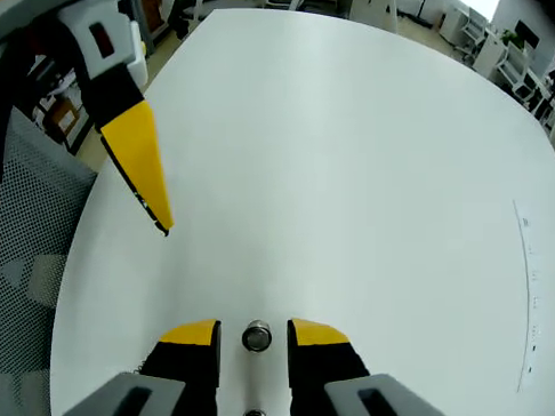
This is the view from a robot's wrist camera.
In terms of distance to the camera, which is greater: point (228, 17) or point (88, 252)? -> point (228, 17)
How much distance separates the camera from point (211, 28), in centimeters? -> 37.2 cm
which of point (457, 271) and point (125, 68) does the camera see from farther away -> point (457, 271)
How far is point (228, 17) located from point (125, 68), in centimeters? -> 49.5 cm
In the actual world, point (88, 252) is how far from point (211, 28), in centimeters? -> 45.5 cm
